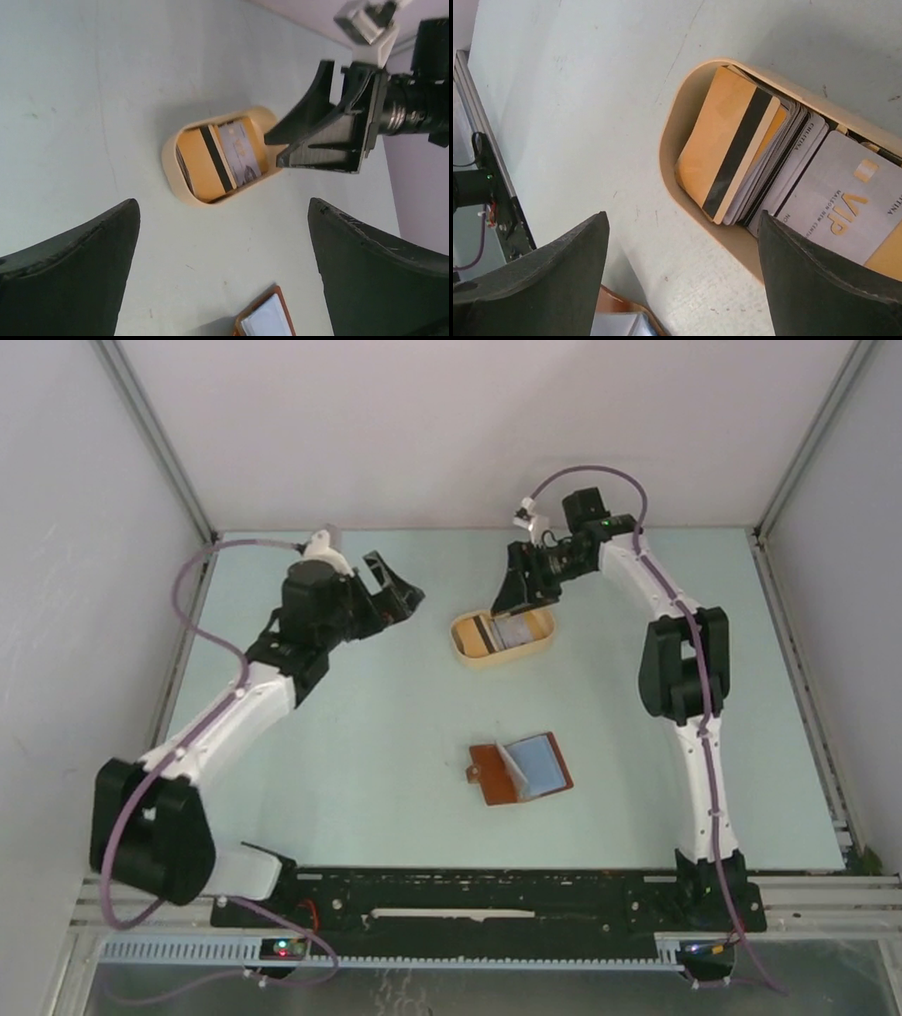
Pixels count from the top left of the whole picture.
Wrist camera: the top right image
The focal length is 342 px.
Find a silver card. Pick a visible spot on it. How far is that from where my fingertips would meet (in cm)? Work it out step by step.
Where the fingertips would meet: pixel (682, 220), depth: about 14.9 cm
Silver card: pixel (842, 203), depth: about 18.7 cm
Ahead = object depth - fingertip depth = 18.7 - 14.9 = 3.8 cm
Right of the fingertips: about 8.7 cm
Down from the fingertips: about -0.5 cm
Straight-line distance = sqrt(ahead^2 + right^2 + down^2) = sqrt(3.8^2 + 8.7^2 + (-0.5)^2) = 9.5 cm
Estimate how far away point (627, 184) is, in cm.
34.5
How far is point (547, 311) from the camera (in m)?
0.08
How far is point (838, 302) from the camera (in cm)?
7.2
